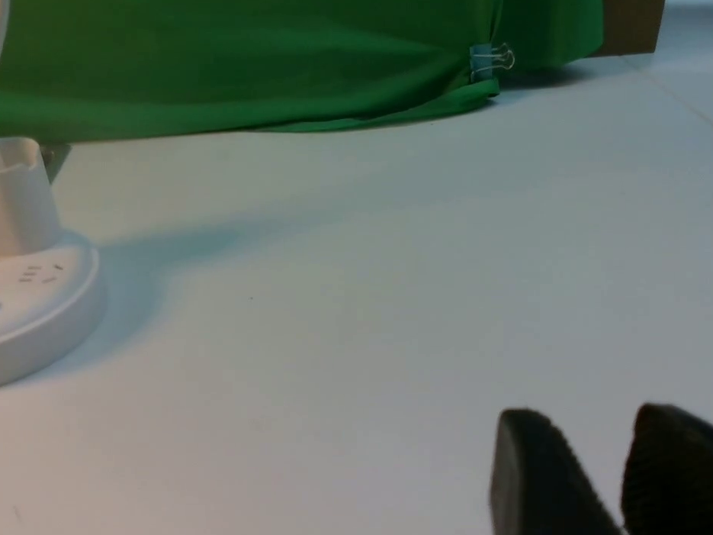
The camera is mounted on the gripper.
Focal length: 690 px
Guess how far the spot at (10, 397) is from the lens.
13.8 inches
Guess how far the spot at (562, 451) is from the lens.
4.1 inches
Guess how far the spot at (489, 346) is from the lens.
14.7 inches
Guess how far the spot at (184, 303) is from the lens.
16.3 inches
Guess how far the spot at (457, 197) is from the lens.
20.2 inches
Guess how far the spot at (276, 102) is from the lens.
24.9 inches
